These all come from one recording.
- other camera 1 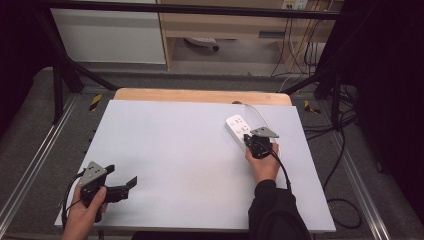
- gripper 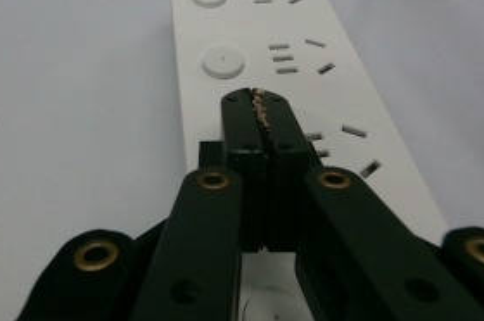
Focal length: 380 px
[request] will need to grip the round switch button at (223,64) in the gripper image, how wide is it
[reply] 14 mm
